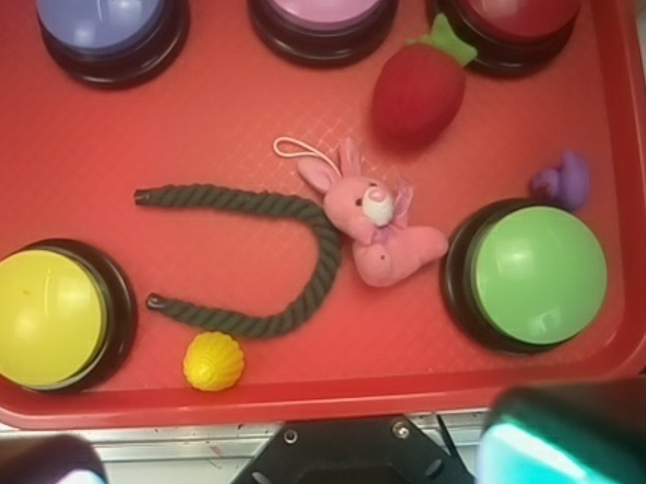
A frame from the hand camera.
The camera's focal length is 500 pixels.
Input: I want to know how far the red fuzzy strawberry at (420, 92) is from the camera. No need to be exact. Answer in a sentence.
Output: From the viewpoint of this photo, the red fuzzy strawberry at (420, 92) is 10 inches away.
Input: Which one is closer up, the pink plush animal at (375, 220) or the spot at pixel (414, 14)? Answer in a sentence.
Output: Between the pink plush animal at (375, 220) and the spot at pixel (414, 14), the one that comes first in depth is the pink plush animal at (375, 220).
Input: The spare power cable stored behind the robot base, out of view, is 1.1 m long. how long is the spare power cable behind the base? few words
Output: 1.1 m
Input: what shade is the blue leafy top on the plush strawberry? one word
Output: Green
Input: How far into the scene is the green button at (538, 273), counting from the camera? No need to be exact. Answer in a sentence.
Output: The distance from the camera to the green button at (538, 273) comes out to 10 inches.
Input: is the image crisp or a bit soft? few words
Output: A bit soft and hazy
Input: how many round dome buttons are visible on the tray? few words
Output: Five buttons
